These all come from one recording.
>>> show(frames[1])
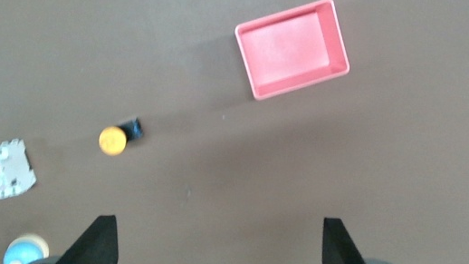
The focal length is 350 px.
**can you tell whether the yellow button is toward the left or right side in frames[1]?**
left

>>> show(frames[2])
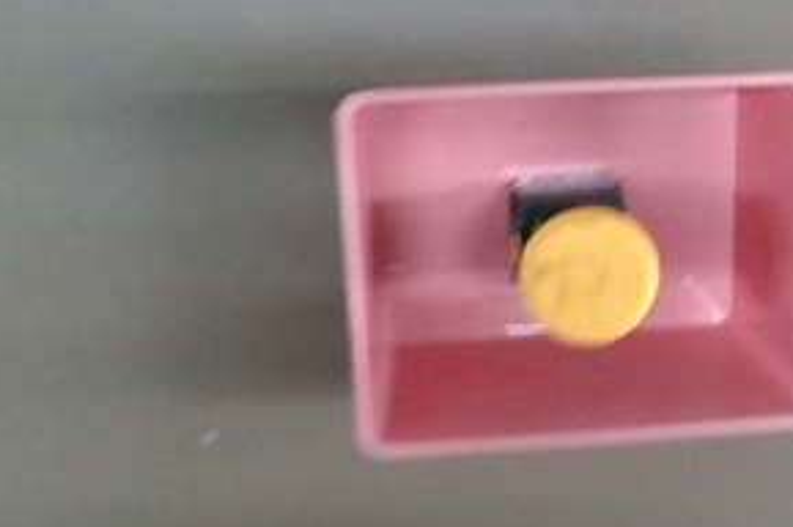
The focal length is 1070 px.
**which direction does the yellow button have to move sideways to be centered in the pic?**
left

